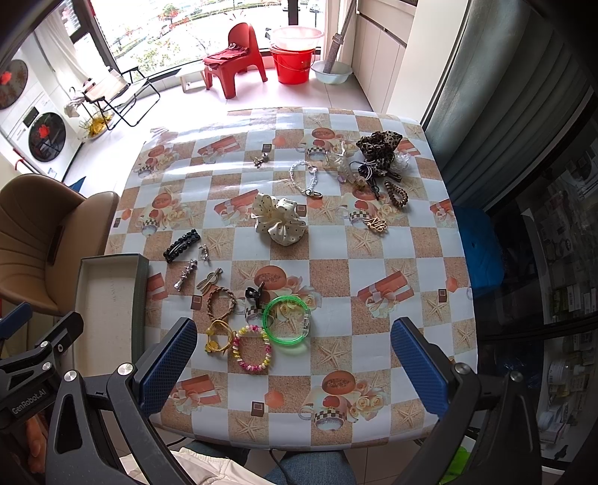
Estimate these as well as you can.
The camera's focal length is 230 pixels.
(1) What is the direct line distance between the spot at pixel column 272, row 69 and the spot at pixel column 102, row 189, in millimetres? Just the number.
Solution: 1701
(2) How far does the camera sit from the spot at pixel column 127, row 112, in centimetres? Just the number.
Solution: 148.9
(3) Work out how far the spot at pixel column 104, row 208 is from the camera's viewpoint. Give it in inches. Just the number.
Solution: 23.4
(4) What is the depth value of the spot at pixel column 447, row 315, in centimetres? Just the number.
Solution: 34.3
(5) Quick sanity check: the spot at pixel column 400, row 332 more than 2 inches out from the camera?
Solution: Yes.
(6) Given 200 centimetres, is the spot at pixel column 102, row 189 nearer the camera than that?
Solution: Yes.
